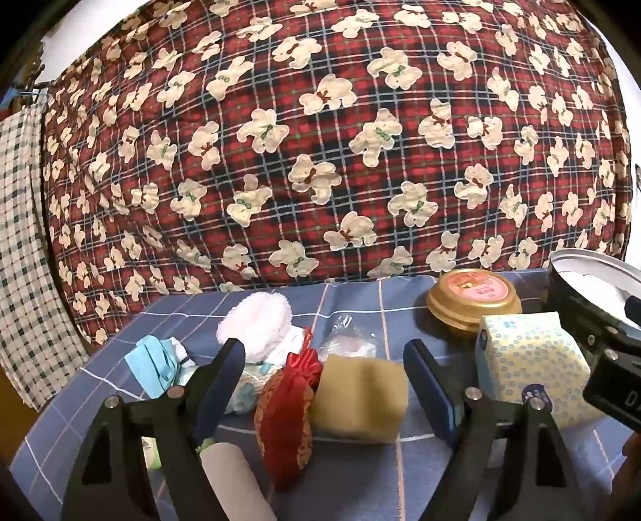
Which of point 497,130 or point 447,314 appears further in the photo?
point 497,130

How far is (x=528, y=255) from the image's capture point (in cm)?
36.4

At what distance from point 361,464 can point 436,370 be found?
115 mm

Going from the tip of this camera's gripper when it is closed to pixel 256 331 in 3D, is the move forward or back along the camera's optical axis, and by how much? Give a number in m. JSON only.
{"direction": "forward", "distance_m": 0.083}

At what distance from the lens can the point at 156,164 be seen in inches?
12.94

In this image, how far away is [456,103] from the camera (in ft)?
0.853

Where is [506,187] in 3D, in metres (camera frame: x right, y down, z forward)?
(0.311, -0.150, 0.313)

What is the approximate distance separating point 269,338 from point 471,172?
36.6 centimetres

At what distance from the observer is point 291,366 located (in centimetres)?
19.8

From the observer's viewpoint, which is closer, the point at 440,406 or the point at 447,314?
the point at 440,406

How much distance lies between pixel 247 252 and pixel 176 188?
0.563 feet

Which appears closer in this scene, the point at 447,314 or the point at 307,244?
the point at 447,314

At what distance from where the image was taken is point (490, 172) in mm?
305

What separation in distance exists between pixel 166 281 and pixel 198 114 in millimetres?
358

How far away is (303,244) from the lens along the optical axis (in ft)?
1.252

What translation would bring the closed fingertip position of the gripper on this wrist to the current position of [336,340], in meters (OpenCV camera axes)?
(0.014, 0.032, 0.120)

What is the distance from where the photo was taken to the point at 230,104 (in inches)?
11.20

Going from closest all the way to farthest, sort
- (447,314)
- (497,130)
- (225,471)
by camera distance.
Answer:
(225,471)
(447,314)
(497,130)

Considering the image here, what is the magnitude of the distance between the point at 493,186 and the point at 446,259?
0.509 ft

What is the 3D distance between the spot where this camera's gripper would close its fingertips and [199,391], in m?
0.074

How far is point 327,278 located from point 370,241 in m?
0.096

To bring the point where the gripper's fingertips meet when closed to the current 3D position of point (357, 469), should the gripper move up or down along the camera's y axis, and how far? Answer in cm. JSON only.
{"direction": "down", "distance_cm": 10.2}

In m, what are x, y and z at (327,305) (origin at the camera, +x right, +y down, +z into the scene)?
(0.006, 0.043, 0.355)

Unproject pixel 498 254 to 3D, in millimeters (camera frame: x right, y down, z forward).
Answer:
(324, -41, 372)

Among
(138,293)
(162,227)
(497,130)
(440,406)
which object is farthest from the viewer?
(138,293)

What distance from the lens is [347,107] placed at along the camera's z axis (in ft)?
0.915

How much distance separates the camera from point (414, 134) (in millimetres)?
291
